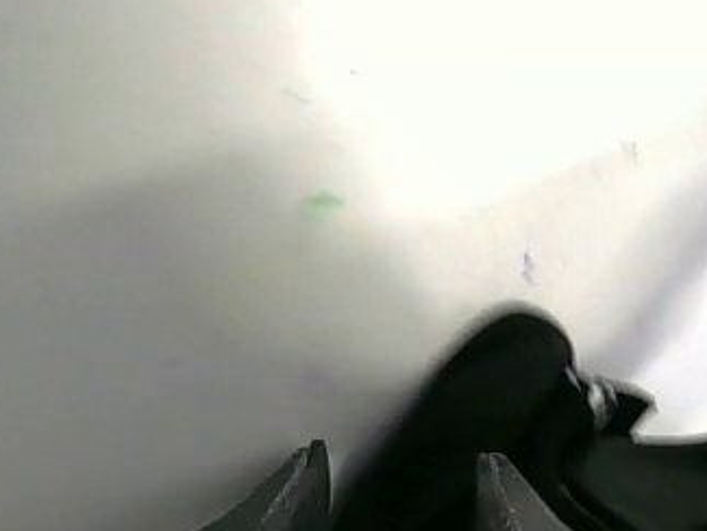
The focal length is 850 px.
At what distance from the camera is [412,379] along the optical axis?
0.17m

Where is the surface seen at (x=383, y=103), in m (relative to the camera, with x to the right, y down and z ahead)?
(0.005, -0.025, 0.139)

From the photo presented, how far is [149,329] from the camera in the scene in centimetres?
11.9

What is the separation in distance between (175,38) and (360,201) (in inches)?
1.70

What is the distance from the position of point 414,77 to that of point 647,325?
0.460ft

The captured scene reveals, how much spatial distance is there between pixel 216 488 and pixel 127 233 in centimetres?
4.8

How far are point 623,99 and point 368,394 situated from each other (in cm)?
9.2

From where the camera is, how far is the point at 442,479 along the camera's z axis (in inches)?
6.39

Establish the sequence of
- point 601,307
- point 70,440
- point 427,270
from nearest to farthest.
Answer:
1. point 70,440
2. point 427,270
3. point 601,307

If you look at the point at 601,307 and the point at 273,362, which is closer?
the point at 273,362

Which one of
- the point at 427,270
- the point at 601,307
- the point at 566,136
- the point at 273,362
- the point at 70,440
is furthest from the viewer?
the point at 601,307

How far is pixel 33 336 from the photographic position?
0.11 m

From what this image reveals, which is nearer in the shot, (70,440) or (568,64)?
(70,440)

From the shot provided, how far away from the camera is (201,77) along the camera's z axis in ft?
0.37

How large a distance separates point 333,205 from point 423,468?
58 millimetres

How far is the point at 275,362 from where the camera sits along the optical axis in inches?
5.48

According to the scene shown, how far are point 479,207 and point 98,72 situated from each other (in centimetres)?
8.4

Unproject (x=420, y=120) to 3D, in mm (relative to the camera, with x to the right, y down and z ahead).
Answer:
(12, -24, 147)

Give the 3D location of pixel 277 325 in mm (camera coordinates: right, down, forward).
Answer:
(-12, 10, 137)

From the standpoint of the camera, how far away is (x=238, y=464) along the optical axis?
0.458ft

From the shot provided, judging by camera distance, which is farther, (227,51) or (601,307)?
(601,307)

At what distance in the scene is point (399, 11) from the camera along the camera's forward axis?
0.14 meters

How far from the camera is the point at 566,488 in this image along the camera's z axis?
0.18 m
